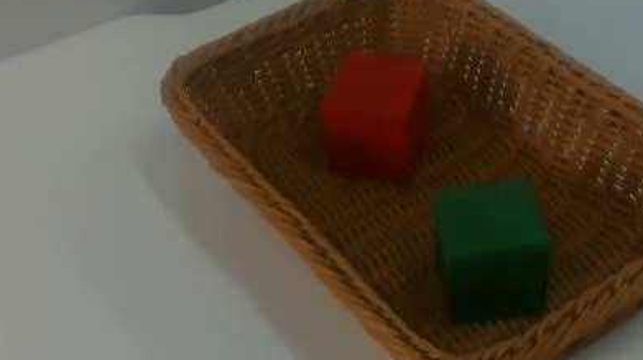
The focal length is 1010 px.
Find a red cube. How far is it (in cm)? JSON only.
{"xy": [375, 104], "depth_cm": 54.5}
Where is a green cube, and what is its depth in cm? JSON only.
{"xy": [492, 235], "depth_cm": 47.5}
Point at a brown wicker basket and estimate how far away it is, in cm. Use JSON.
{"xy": [638, 199], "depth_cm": 52.9}
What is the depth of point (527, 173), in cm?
57.5
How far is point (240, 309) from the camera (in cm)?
54.2
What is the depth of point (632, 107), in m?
0.522
